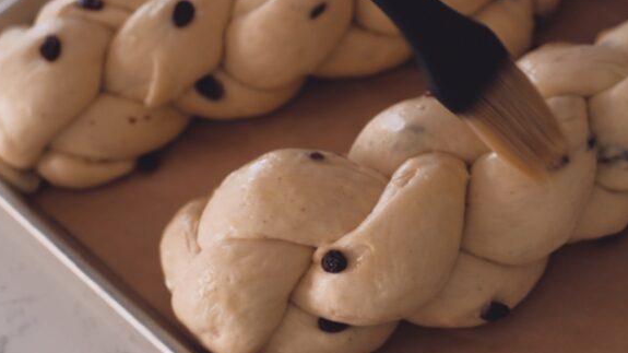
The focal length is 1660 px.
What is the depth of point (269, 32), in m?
0.778
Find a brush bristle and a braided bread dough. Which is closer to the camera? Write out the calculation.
Brush bristle: at (518, 122), depth ≈ 67.0 cm
Braided bread dough: at (229, 40), depth ≈ 78.9 cm
Depths: 67.0 < 78.9
Closer to the camera: brush bristle
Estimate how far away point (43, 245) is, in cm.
77.8
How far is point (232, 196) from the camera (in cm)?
71.0
